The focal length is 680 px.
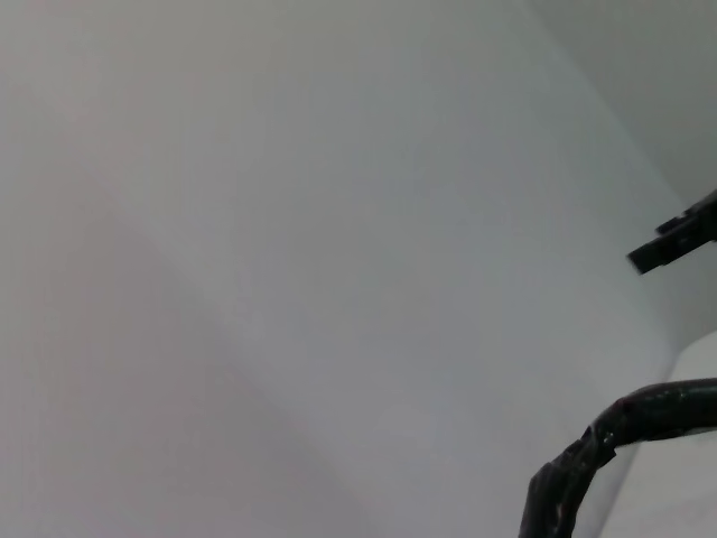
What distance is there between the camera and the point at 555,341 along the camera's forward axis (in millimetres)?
642

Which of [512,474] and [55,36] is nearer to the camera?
[55,36]

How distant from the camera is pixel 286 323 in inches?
17.53

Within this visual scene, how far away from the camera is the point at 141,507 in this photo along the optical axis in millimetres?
344

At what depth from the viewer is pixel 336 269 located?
49.1cm

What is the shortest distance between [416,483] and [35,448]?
0.803 feet

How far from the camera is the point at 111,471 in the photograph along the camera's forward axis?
13.46 inches

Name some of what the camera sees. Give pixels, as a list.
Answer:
- handle (611, 444)

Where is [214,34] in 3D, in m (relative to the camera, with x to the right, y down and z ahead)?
(-0.098, -0.171, 0.494)

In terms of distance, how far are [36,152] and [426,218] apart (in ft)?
1.024

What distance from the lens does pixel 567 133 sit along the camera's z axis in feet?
2.651

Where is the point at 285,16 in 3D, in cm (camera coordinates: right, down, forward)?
(-5.3, -20.5, 54.9)

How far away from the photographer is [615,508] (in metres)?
0.583

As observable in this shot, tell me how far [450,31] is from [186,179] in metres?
0.387

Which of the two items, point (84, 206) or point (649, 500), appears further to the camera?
point (649, 500)

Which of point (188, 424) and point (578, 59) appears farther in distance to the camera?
point (578, 59)

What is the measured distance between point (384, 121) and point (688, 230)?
0.254 meters

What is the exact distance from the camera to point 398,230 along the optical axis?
1.811ft
